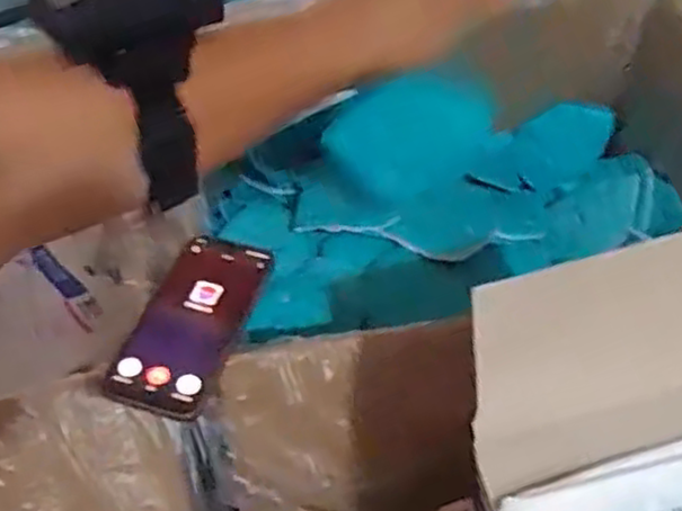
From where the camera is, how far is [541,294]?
0.375m

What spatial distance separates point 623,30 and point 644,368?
2.226 ft

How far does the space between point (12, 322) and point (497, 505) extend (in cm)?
45.6

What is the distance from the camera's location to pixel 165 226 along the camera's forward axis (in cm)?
62.0

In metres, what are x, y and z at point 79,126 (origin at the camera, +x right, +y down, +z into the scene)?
(-0.099, -0.049, 0.290)

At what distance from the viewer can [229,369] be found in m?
0.555

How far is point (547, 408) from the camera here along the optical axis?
0.371 metres

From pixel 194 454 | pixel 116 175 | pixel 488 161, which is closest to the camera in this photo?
pixel 116 175

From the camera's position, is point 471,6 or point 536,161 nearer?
point 471,6

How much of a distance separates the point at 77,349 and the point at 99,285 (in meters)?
0.061

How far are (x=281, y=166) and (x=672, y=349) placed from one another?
1.815 ft

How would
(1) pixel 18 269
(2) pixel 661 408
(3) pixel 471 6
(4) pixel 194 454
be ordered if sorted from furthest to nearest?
(3) pixel 471 6 → (1) pixel 18 269 → (4) pixel 194 454 → (2) pixel 661 408

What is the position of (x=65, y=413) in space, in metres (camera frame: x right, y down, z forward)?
(-0.192, 0.111, 0.536)

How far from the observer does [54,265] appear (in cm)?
67.9

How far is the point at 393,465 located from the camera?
61.3 cm

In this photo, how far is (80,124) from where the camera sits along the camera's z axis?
29.0cm

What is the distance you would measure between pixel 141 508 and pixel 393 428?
0.644 ft

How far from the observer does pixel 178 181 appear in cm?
34.0

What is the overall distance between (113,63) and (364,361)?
337 millimetres

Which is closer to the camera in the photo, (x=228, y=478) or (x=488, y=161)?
(x=228, y=478)

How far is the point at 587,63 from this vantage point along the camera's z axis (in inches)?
38.08

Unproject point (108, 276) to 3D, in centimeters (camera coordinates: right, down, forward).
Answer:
(-21.8, 2.0, 72.3)

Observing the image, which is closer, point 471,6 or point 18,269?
point 18,269
